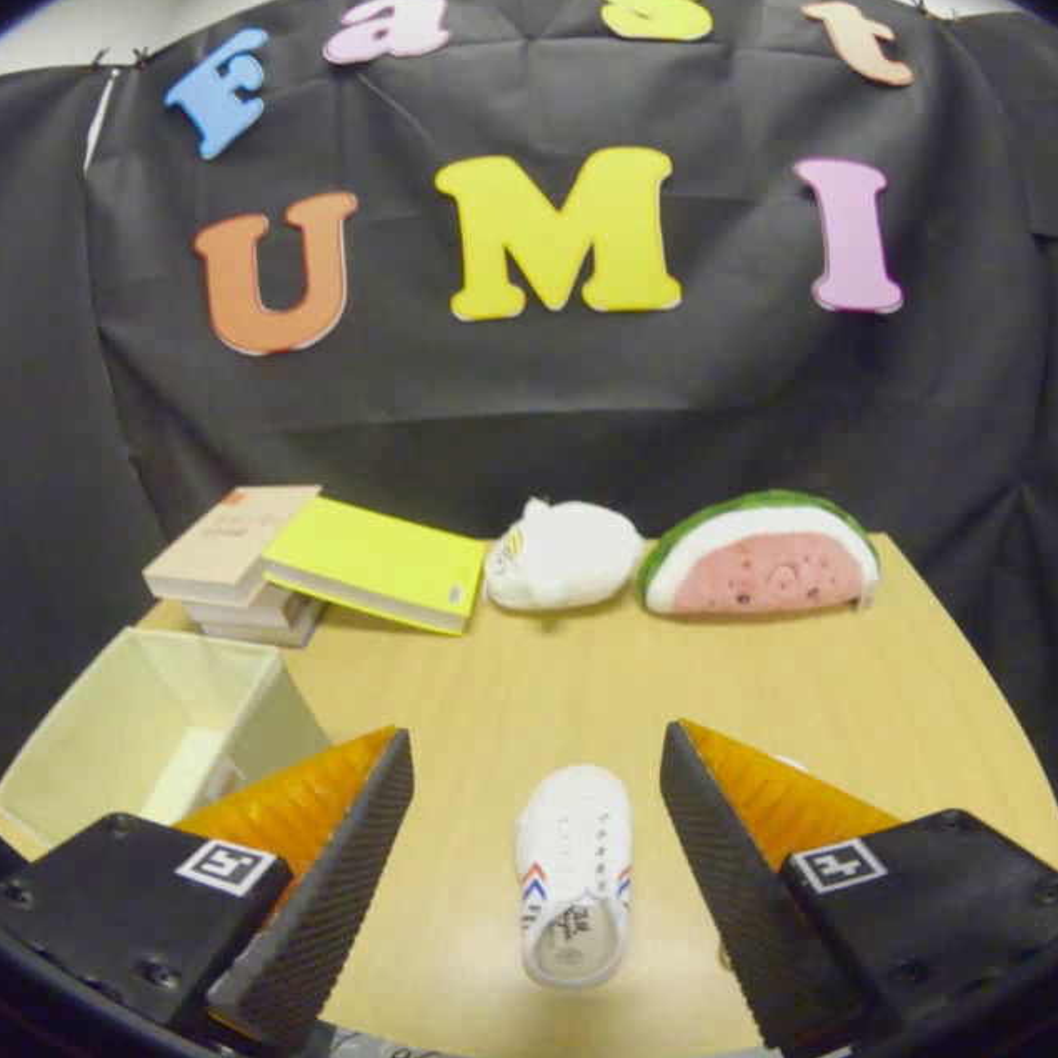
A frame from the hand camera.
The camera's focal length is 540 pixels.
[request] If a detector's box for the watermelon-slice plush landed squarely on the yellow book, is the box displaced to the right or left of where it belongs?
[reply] left
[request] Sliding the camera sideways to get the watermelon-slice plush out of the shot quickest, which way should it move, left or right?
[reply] left
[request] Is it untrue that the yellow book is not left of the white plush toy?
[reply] yes
